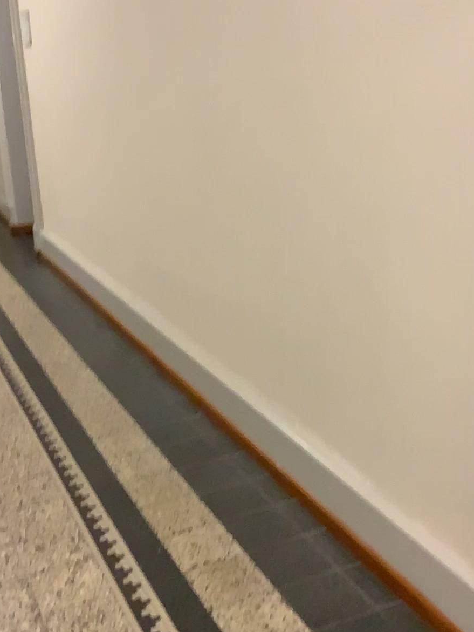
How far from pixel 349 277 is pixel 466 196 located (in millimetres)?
577

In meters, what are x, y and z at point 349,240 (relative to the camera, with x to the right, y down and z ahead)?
(0.31, -0.21, 2.36)

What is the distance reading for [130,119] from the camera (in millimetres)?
4071

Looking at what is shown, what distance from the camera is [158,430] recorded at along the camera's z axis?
3376 mm

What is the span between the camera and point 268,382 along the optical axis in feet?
9.88

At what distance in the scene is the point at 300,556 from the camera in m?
2.51

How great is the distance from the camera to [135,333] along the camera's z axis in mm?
4478

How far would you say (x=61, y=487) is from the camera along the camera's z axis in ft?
9.79

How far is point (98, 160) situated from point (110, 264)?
588 millimetres

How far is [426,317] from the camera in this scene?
208 centimetres

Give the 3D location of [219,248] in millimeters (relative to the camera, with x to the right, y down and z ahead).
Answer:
(-66, -256, 3264)

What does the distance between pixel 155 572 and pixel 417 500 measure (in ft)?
2.56

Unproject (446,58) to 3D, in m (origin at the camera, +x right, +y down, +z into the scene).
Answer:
(0.46, -0.56, 1.87)

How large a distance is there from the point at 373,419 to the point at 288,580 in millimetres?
511

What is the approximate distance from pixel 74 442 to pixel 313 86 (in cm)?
166

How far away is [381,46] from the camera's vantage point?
2084mm

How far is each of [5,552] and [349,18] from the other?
1827mm

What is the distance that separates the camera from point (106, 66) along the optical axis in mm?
4373
